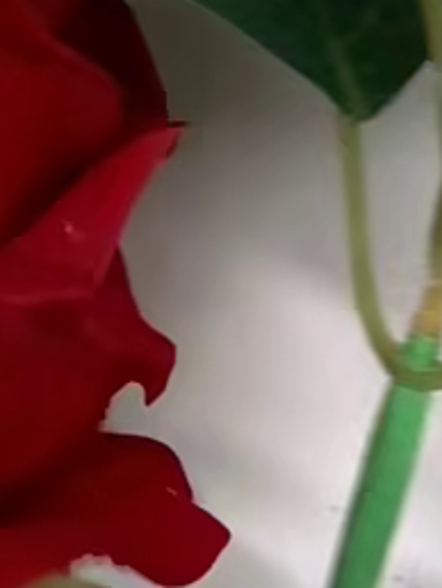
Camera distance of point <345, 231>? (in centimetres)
12.0 centimetres
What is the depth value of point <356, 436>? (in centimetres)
12.3 centimetres
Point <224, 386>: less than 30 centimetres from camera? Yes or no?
yes
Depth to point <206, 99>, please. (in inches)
4.7 inches
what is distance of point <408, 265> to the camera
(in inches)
4.7 inches
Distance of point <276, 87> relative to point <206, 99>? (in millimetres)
10 millimetres
